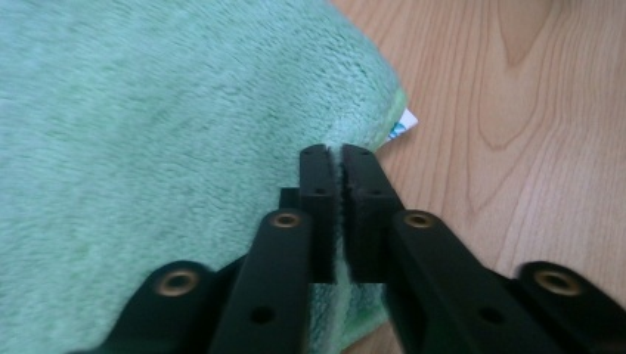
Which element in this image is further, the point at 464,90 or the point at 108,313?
the point at 464,90

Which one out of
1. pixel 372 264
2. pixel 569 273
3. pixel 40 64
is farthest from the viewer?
pixel 40 64

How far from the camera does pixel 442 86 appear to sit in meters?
0.135

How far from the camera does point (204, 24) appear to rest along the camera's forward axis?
0.430 ft

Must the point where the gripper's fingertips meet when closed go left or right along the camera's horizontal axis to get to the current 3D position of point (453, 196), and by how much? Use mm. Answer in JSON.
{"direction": "right", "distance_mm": 42}

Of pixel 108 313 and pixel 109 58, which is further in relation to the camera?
pixel 109 58

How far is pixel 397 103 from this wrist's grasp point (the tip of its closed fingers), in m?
0.035

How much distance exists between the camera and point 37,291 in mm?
96

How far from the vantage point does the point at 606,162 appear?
0.405 ft

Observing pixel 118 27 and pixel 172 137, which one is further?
pixel 118 27

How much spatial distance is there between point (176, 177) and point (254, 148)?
0.090 ft

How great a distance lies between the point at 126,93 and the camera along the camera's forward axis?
11.9 cm

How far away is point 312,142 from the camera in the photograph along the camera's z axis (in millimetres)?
110

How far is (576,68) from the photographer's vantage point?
138mm

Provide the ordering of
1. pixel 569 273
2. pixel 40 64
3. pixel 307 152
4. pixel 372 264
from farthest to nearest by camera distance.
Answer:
pixel 40 64 > pixel 307 152 > pixel 372 264 > pixel 569 273

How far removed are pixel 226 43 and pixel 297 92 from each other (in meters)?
0.038

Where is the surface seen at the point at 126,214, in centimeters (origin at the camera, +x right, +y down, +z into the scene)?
(-6.0, 1.2, 10.3)

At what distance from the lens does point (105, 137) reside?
0.112 metres

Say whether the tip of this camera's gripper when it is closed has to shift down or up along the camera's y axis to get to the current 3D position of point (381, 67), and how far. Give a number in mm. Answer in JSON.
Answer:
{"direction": "up", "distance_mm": 43}

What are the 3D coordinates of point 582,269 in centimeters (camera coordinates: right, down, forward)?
(9.3, 3.2, 11.0)

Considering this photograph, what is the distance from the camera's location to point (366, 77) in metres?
0.116

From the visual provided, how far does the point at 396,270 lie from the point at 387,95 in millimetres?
64

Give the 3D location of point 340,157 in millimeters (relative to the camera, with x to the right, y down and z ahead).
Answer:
(9, -7, 104)

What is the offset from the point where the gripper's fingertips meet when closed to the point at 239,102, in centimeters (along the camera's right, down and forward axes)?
(-3.7, -2.9, 0.5)

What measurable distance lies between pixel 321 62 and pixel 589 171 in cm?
11.1

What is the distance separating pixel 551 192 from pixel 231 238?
0.117 m

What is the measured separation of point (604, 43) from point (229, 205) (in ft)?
0.578
